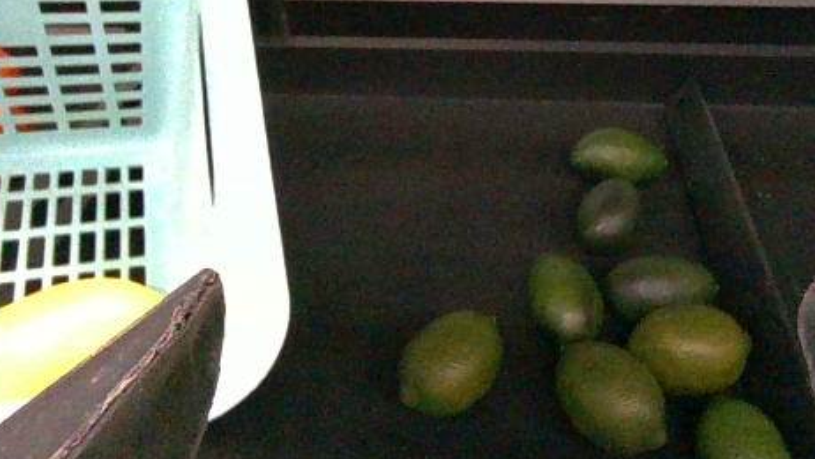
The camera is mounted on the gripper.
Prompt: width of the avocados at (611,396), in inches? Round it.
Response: 3 inches

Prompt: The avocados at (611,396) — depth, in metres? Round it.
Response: 0.48 metres

